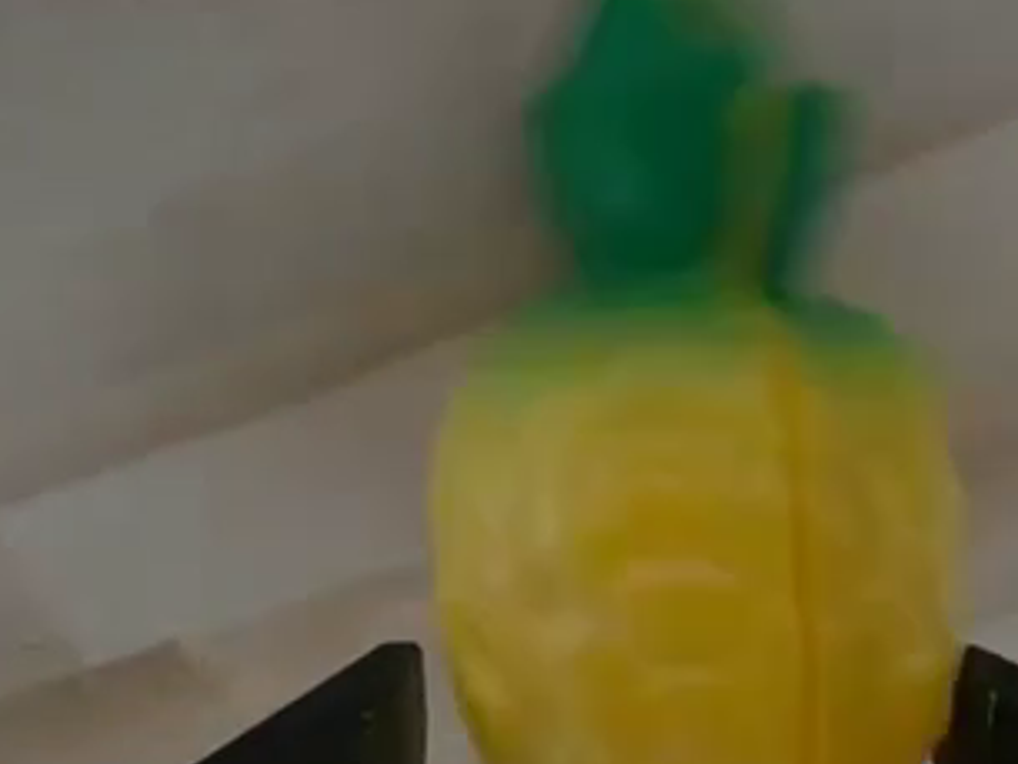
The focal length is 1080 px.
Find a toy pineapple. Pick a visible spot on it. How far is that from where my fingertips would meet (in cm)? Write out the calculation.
Where the fingertips would meet: pixel (682, 707), depth ≈ 11.0 cm
Toy pineapple: pixel (695, 495), depth ≈ 8.3 cm
Ahead = object depth - fingertip depth = 8.3 - 11.0 = -2.7 cm
Right of the fingertips ≈ -0.1 cm
Down from the fingertips ≈ -2.1 cm
Total distance = √(ahead² + right² + down²) = √((-2.7)² + (-0.1)² + (-2.1)²) = 3.4 cm
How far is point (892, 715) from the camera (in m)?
0.09
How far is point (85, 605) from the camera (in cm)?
12.8
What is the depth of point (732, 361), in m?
0.08
